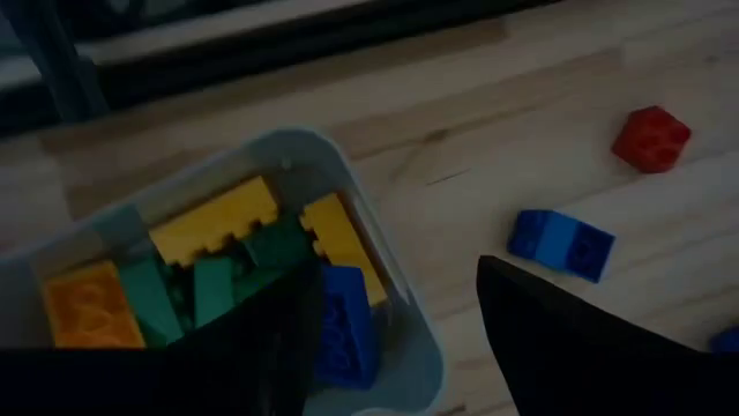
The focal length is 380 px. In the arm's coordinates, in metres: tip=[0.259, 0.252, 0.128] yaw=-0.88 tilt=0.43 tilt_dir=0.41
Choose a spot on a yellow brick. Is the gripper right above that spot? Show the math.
Yellow brick: at (325, 218)
Spot straight below the gripper: (371, 258)
Error right in the image ≈ -0.023 m
Error up in the image ≈ 0.021 m
Image right, in the arm's axes = (cos(yaw), sin(yaw)) = (cos(-0.88), sin(-0.88)) = (0.637, -0.771)
Image up, in the arm's axes = (-sin(yaw), cos(yaw)) = (0.771, 0.637)
Move = error right × image right + error up × image up = -0.023 × (0.637, -0.771) + 0.021 × (0.771, 0.637) = (0.002, 0.031) m
New position = tip + move = (0.259, 0.252) + (0.002, 0.031) = (0.261, 0.283) m
Length of the move = √(0.002² + 0.031²) = 0.031 m
Lined up (within 0.02 m)? 0.031 ≥ 0.02, so no
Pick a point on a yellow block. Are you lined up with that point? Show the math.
Yellow block: at (196, 232)
Spot straight below the gripper: (371, 258)
Error right in the image ≈ -0.089 m
Error up in the image ≈ 0.014 m
Image right, in the arm's axes = (cos(yaw), sin(yaw)) = (cos(-0.88), sin(-0.88)) = (0.637, -0.771)
Image up, in the arm's axes = (-sin(yaw), cos(yaw)) = (0.771, 0.637)
Move = error right × image right + error up × image up = -0.089 × (0.637, -0.771) + 0.014 × (0.771, 0.637) = (-0.046, 0.078) m
New position = tip + move = (0.259, 0.252) + (-0.046, 0.078) = (0.213, 0.330) m
Length of the move = √((-0.046)² + 0.078²) = 0.091 m
Lined up (within 0.02 m)? 0.091 ≥ 0.02, so no
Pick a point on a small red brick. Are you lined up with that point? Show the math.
Small red brick: at (652, 139)
Spot straight below the gripper: (371, 258)
Error right in the image ≈ 0.184 m
Error up in the image ≈ 0.072 m
Image right, in the arm's axes = (cos(yaw), sin(yaw)) = (cos(-0.88), sin(-0.88)) = (0.637, -0.771)
Image up, in the arm's axes = (-sin(yaw), cos(yaw)) = (0.771, 0.637)
Move = error right × image right + error up × image up = 0.184 × (0.637, -0.771) + 0.072 × (0.771, 0.637) = (0.173, -0.096) m
New position = tip + move = (0.259, 0.252) + (0.173, -0.096) = (0.432, 0.156) m
Length of the move = √(0.173² + (-0.096)²) = 0.198 m
Lined up (within 0.02 m)? 0.198 ≥ 0.02, so no
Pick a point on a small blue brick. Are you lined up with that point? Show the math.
Small blue brick: at (555, 240)
Spot straight below the gripper: (371, 258)
Error right in the image ≈ 0.109 m
Error up in the image ≈ 0.008 m
Image right, in the arm's axes = (cos(yaw), sin(yaw)) = (cos(-0.88), sin(-0.88)) = (0.637, -0.771)
Image up, in the arm's axes = (-sin(yaw), cos(yaw)) = (0.771, 0.637)
Move = error right × image right + error up × image up = 0.109 × (0.637, -0.771) + 0.008 × (0.771, 0.637) = (0.076, -0.079) m
New position = tip + move = (0.259, 0.252) + (0.076, -0.079) = (0.335, 0.173) m
Length of the move = √(0.076² + (-0.079)²) = 0.110 m
Lined up (within 0.02 m)? 0.110 ≥ 0.02, so no
